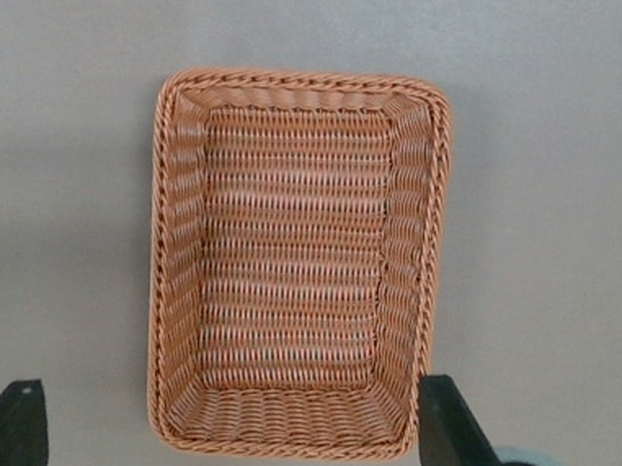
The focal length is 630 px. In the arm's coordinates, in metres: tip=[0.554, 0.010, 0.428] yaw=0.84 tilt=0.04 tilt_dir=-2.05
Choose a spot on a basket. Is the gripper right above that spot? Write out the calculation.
Basket: at (297, 195)
Where the gripper would land: (276, 166)
Error right in the picture ≈ 0.019 m
Error up in the picture ≈ -0.027 m
Picture right, in the arm's axes = (cos(yaw), sin(yaw)) = (cos(0.84), sin(0.84)) = (0.667, 0.745)
Picture up, in the arm's axes = (-sin(yaw), cos(yaw)) = (-0.745, 0.667)
Move = error right · picture right + error up · picture up = 0.019 · (0.667, 0.745) + (-0.027) · (-0.745, 0.667) = (0.033, -0.004) m
Goal = tip + move = (0.554, 0.010) + (0.033, -0.004) = (0.587, 0.006) m
Distance to move = √(0.033² + (-0.004)²) = 0.033 m
Lined up (within 0.02 m)? 0.033 ≥ 0.02, so no
